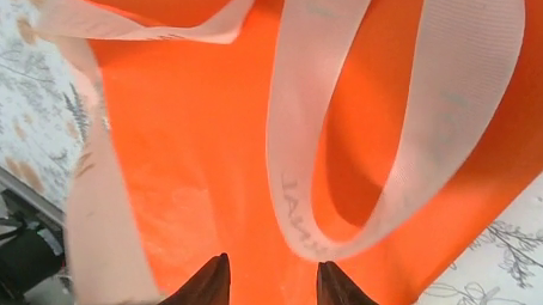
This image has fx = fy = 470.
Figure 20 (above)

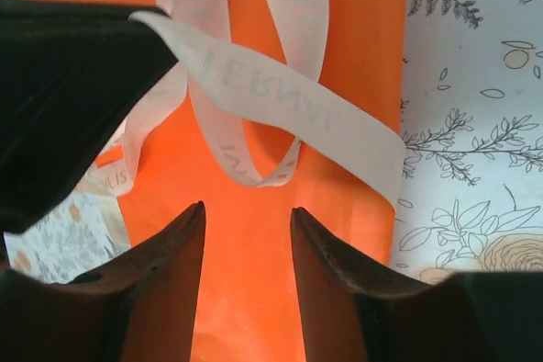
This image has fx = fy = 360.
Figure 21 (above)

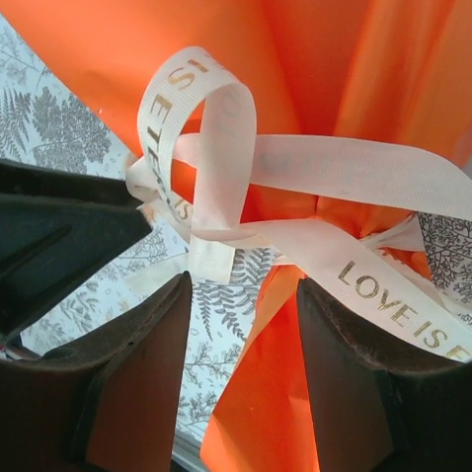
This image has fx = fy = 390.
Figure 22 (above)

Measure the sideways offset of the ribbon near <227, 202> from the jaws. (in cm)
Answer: 0.7 cm to the left
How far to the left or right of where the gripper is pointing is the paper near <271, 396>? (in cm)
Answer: 1.4 cm to the right
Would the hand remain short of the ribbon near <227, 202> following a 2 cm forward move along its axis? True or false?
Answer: True
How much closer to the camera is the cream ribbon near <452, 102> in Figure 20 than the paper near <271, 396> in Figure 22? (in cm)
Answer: 3.7 cm
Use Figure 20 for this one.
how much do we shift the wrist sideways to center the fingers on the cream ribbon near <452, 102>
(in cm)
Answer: 6.2 cm to the right
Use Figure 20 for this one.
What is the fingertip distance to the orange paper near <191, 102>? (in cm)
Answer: 12.7 cm
